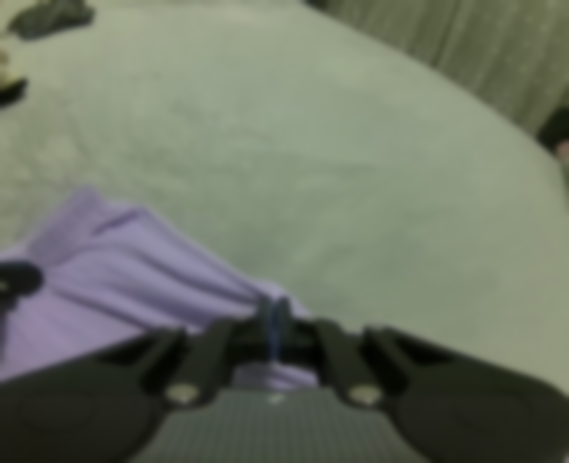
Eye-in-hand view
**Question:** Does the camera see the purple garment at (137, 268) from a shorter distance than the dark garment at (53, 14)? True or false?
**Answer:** true

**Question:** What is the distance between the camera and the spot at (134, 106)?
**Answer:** 0.314 m

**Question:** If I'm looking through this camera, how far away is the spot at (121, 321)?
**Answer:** 0.146 m

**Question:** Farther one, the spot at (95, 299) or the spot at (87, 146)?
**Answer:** the spot at (87, 146)

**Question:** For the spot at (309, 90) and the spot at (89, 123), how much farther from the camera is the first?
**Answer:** 0.178 m

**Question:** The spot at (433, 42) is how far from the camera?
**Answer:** 1.618 m

